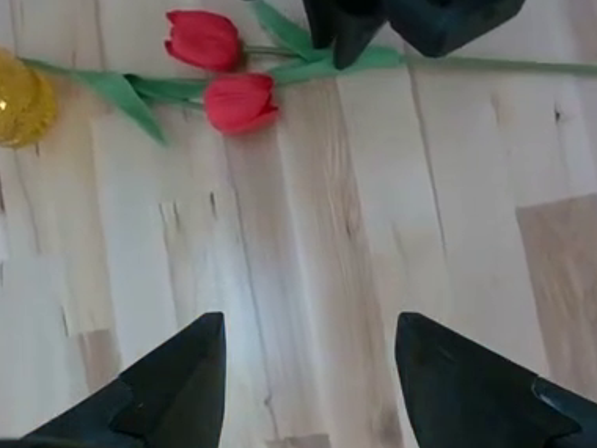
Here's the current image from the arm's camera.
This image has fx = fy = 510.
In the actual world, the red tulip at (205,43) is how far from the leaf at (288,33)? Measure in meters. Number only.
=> 0.053
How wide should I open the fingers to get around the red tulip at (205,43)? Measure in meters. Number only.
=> 0.048
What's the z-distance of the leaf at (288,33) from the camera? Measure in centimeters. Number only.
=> 32.4
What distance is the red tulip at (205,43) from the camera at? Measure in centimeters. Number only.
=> 31.9
